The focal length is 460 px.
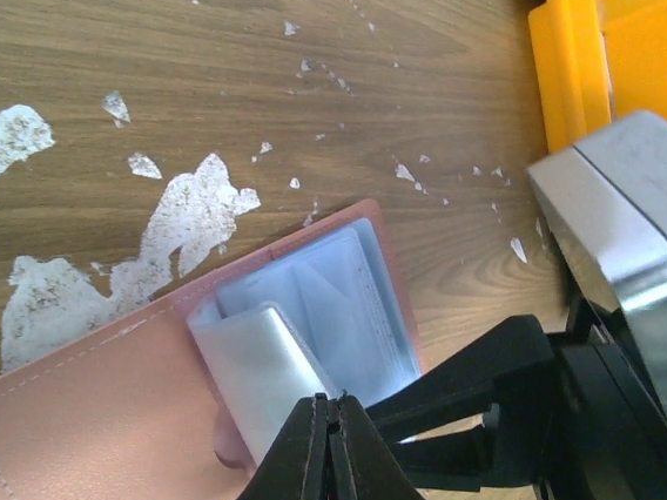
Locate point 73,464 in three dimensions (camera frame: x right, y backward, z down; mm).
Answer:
(-72, -123, 59)

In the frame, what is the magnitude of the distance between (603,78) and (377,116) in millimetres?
176

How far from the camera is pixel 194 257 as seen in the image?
152 mm

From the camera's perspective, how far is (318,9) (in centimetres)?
19.8

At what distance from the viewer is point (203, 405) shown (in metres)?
0.150

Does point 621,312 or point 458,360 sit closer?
point 621,312

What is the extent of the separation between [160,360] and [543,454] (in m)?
0.125

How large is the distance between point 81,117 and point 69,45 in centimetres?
2.1

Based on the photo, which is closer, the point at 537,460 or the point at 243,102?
the point at 537,460

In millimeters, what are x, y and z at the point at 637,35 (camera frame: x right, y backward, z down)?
(248, -382, -175)

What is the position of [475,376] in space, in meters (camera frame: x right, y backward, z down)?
(0.039, -0.127, 0.035)

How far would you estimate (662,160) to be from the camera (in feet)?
0.241

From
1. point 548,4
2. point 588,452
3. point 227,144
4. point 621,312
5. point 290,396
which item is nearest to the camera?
point 621,312

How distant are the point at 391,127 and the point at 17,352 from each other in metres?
0.176

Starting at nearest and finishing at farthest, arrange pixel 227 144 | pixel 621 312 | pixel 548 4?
pixel 621 312
pixel 227 144
pixel 548 4

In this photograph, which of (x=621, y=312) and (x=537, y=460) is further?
(x=537, y=460)

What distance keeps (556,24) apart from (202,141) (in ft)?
0.848

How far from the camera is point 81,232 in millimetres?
130

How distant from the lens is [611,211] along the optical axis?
0.237ft

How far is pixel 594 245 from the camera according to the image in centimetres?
6.9

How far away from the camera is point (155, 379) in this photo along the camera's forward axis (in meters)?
0.140

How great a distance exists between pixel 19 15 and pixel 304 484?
141 millimetres

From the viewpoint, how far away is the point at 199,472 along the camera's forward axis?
0.480 feet
